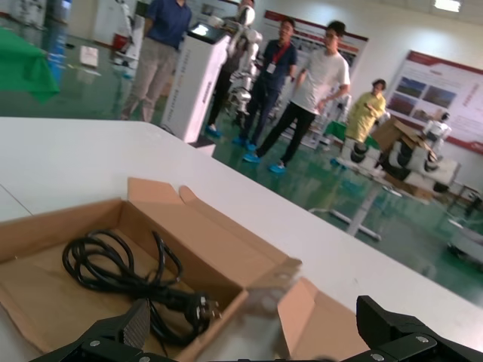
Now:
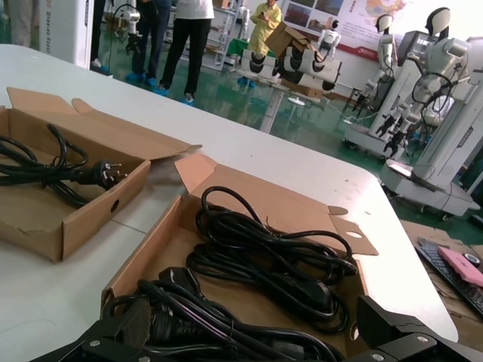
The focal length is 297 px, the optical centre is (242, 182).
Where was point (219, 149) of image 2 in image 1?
[319, 266]
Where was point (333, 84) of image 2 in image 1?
[446, 186]
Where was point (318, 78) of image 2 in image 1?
[430, 179]
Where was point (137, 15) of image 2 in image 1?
[248, 96]
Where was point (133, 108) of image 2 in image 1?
[234, 199]
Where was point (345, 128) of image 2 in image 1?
[451, 230]
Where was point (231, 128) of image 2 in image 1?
[332, 236]
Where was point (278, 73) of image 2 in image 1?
[381, 166]
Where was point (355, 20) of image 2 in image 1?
[469, 114]
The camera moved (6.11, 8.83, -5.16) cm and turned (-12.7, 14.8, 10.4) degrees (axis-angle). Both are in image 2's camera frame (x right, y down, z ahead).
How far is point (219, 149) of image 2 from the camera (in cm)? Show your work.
Match in image 1: (319, 266)
Lens distortion: small
With the camera's turn undone = (319, 266) rotated by (12.7, -14.8, -10.4) degrees = (247, 189)
Parallax in y = 189 - 149 = 40 px
Pixels from centre = 189 - 182 = 7 px
Depth = (focal length · move down - pixels from centre · move ahead) / parallax = (297 · 8.83 - 7 · (-5.16)) / 40 = (2622.51 - (-36.12)) / 40 = 2658.63 / 40 = 66.5 cm
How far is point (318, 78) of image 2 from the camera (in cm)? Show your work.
Match in image 1: (430, 179)
Lens distortion: small
With the camera's turn undone = (430, 179) rotated by (12.7, -14.8, -10.4) degrees = (332, 91)
Parallax in x = 332 - 318 = 14 px
Pixels from centre = 332 - 242 = 90 px
Depth = (focal length · move right - pixels from centre · move ahead) / parallax = (297 · 6.11 - 90 · (-5.16)) / 14 = (1814.67 - (-464.4)) / 14 = 2279.07 / 14 = 162.8 cm
